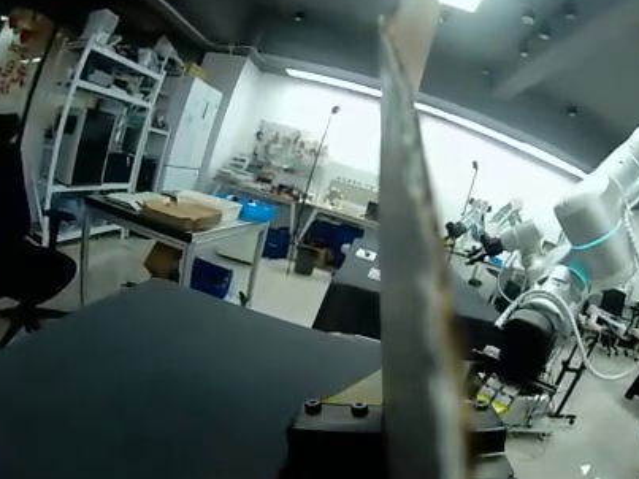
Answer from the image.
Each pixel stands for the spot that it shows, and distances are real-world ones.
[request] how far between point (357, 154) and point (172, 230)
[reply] 378 centimetres
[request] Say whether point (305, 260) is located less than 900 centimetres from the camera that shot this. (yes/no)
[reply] Yes
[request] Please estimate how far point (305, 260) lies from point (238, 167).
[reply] 183 centimetres
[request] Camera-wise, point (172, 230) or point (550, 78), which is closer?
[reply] Point (172, 230)
